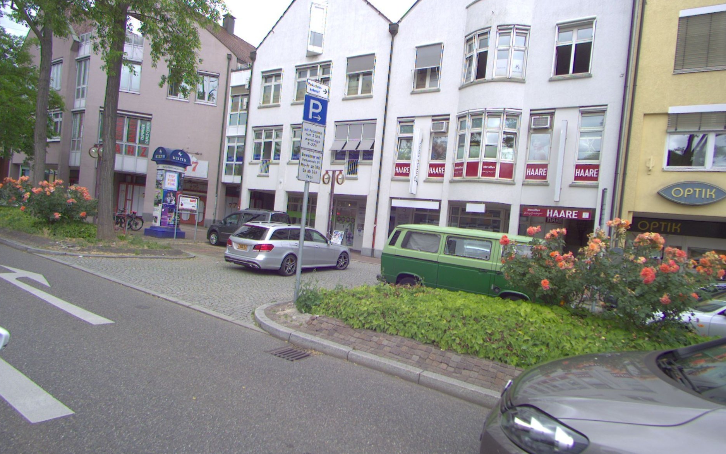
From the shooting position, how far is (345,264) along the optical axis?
13993 mm

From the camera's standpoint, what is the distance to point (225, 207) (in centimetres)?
3042

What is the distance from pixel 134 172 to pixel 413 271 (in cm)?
2510

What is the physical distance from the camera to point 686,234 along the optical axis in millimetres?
15040

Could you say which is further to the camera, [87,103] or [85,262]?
[87,103]

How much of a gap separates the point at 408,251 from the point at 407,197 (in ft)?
31.9

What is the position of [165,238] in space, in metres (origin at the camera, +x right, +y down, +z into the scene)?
(-9.30, 0.51, 18.12)

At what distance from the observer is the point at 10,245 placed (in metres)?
10.5

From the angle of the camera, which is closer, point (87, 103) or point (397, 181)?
point (397, 181)

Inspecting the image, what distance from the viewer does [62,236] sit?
11.7 m

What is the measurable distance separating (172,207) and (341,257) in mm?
9602

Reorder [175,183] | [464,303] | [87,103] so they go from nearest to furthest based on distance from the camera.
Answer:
1. [464,303]
2. [175,183]
3. [87,103]

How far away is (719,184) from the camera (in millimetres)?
12900

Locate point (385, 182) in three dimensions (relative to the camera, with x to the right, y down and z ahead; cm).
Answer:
(117, -216, 1943)

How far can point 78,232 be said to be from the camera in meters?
12.9

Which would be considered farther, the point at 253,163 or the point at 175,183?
the point at 253,163

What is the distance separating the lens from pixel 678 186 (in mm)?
13311

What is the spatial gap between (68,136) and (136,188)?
17.6ft

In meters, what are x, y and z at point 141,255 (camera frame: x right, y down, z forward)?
(-6.42, 0.81, 11.13)

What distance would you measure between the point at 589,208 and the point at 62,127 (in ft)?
109

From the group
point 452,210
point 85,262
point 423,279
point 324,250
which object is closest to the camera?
point 423,279

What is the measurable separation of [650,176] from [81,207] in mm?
20129

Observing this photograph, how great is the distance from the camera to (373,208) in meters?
19.8
